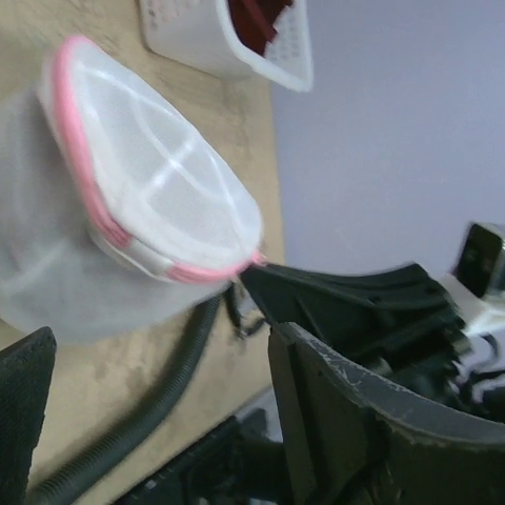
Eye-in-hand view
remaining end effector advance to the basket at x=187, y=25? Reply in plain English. The forward offset of the basket at x=187, y=25 from the gripper's fingertips along the approach axis is 13.3 inches.
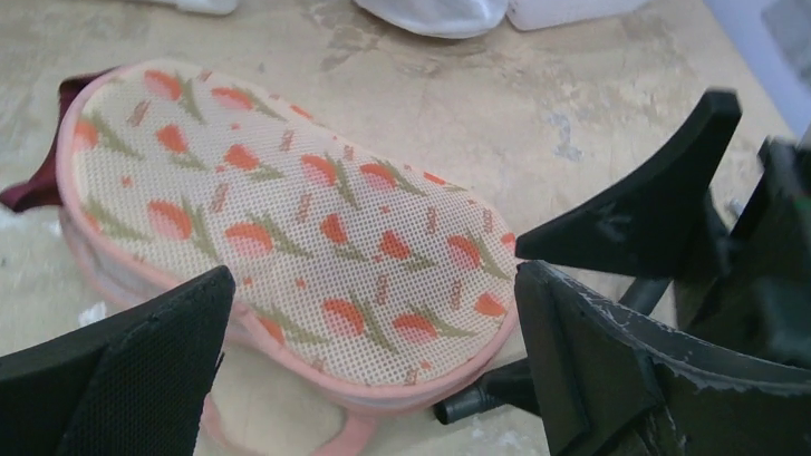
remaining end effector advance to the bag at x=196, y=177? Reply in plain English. The forward offset of the bag at x=196, y=177 from the gripper's fingertips along the approach axis is 5.0 inches.
